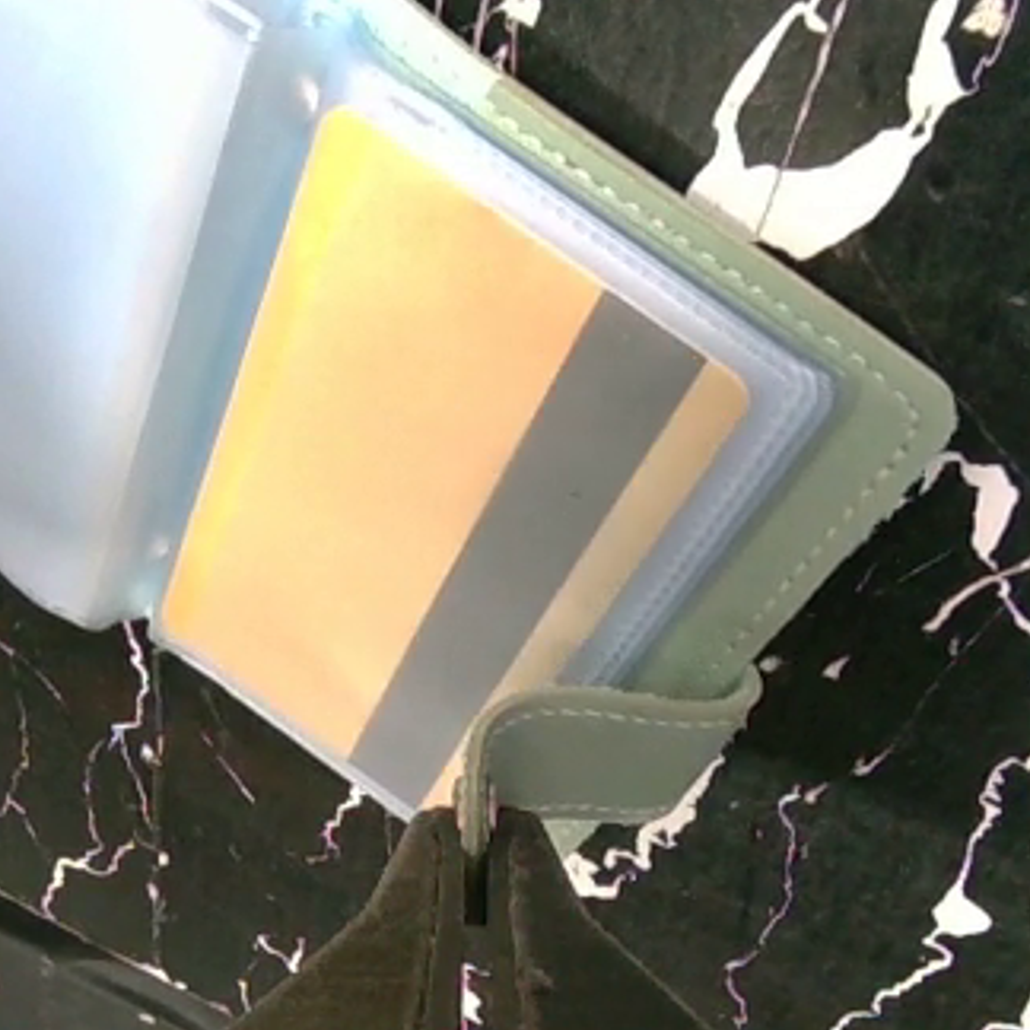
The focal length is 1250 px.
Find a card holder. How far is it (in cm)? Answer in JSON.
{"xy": [297, 354], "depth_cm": 15.1}
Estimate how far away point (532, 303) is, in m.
0.13
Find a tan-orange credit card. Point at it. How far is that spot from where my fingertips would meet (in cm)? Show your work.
Where the fingertips would meet: at (481, 843), depth ~ 14.9 cm
Tan-orange credit card: at (462, 440), depth ~ 14.5 cm
Forward = object depth - fingertip depth = 14.5 - 14.9 = -0.4 cm
Right of the fingertips ~ -0.2 cm
Down from the fingertips ~ -4.7 cm
Distance = sqrt(forward**2 + right**2 + down**2) = sqrt((-0.4)**2 + (-0.2)**2 + (-4.7)**2) = 4.7 cm
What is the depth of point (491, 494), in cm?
14.7
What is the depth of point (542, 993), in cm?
9.0
